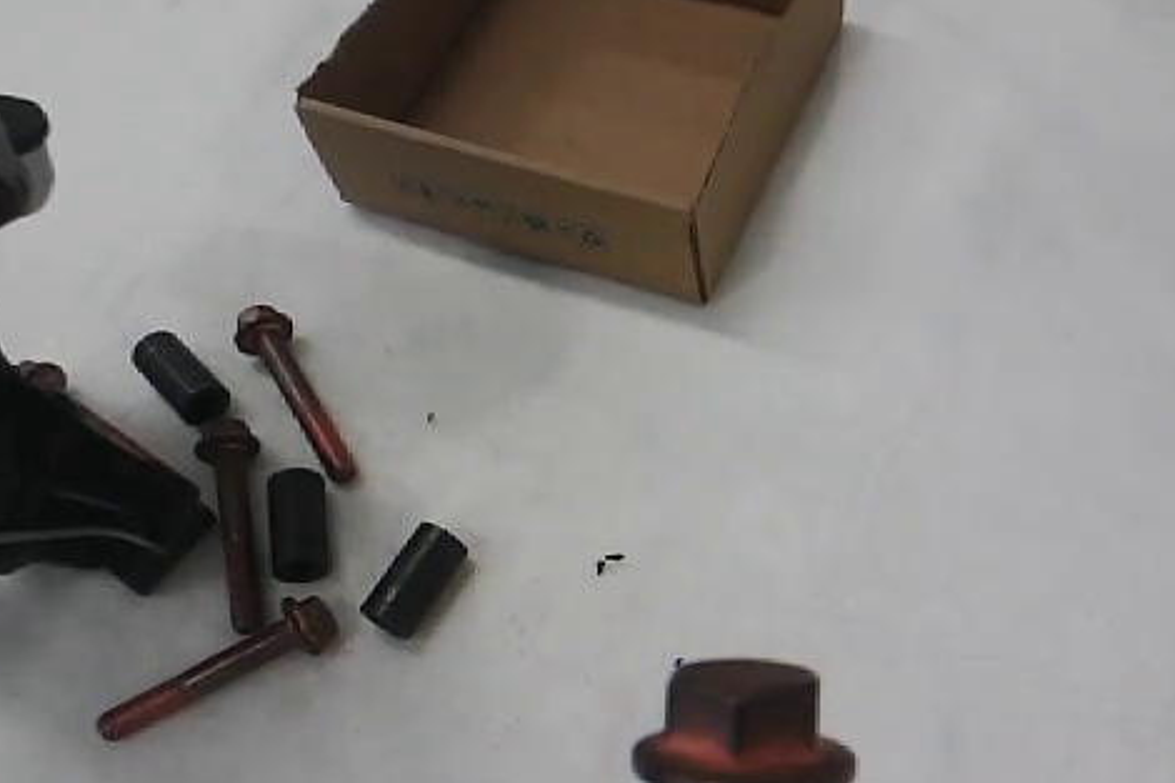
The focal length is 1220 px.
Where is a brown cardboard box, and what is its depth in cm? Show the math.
Location: (506, 203)
Edge pixels: (303, 128), (793, 128)
Size in pixels = 793 − 303 = 490 px
Physical size ≈ 17.2 cm
Depth = focal length × physical size ÷ size in pixels = 1220 × 17.2 ÷ 490 = 42.8 cm
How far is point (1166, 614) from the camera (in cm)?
36.5
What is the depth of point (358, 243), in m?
0.449
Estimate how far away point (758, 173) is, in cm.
44.0
